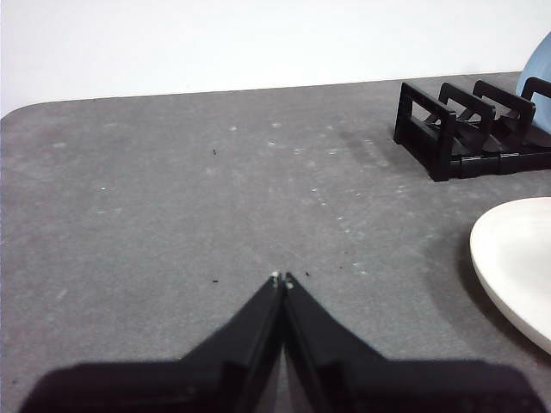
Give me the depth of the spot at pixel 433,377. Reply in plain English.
Along the camera's viewing axis, the spot at pixel 433,377 is 5.4 centimetres out.
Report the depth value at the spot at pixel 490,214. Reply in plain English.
From the viewpoint of this photo, the spot at pixel 490,214 is 33.7 centimetres away.
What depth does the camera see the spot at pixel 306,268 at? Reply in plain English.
The depth of the spot at pixel 306,268 is 32.2 centimetres.
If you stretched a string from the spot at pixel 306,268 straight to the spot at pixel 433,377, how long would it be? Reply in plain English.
As the crow flies, the spot at pixel 306,268 to the spot at pixel 433,377 is 26.9 centimetres.
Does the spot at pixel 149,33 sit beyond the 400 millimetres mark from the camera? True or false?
True.
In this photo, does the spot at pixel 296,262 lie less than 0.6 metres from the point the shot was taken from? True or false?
True.
